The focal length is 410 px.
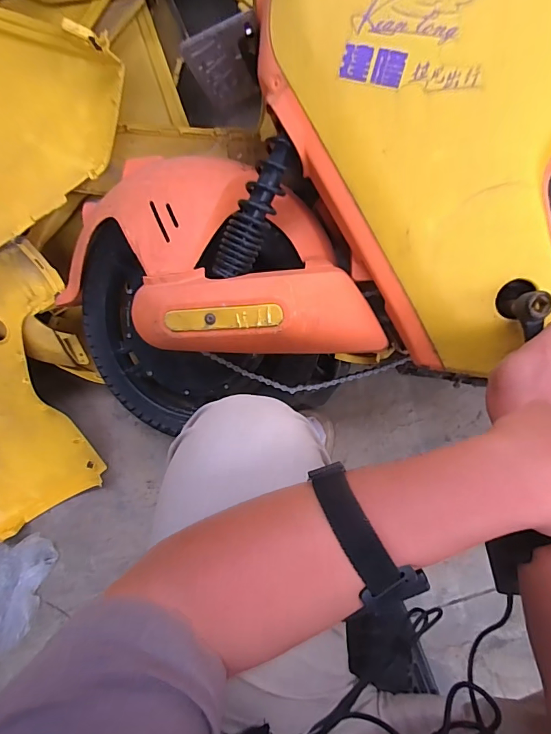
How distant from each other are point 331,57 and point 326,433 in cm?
50.7

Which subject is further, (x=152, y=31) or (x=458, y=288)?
(x=152, y=31)

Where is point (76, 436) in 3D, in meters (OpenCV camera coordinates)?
(-0.366, 0.132, 0.718)

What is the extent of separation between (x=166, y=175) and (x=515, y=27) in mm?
386

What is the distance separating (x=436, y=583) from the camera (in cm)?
71.4

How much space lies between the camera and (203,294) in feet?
1.67

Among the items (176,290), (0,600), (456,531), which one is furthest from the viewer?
(0,600)

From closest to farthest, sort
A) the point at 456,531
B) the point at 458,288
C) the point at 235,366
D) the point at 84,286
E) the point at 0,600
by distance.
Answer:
the point at 456,531, the point at 458,288, the point at 235,366, the point at 84,286, the point at 0,600

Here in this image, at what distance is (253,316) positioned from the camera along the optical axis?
0.49 m

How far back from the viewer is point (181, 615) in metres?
0.20

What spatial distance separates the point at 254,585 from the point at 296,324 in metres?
0.34

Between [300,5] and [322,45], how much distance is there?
4.4 centimetres

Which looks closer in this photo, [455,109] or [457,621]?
[455,109]

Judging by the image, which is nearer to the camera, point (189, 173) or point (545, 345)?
point (545, 345)

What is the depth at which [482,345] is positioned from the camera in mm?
484

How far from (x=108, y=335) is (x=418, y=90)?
0.52 m

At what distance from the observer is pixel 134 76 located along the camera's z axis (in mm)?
685

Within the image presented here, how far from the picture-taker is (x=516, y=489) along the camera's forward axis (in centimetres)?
22.2

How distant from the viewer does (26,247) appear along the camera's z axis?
2.114 ft

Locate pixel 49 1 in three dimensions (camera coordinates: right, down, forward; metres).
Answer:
(-0.326, -0.512, 0.644)

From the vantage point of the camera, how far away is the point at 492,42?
16.75 inches

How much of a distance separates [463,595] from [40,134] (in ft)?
3.29

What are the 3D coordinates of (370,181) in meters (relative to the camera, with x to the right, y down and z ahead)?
(0.097, -0.189, 0.462)
